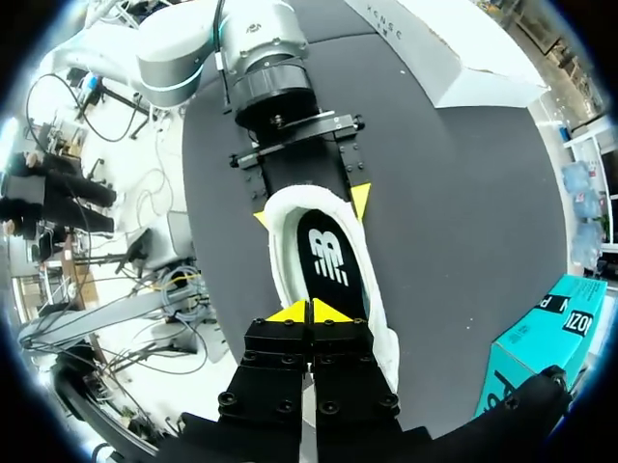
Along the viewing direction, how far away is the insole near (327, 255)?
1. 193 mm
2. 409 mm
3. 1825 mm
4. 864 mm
1. 193 mm
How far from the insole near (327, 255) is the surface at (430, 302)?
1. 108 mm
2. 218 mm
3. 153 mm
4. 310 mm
3. 153 mm
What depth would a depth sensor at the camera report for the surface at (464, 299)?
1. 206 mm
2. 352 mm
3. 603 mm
1. 206 mm
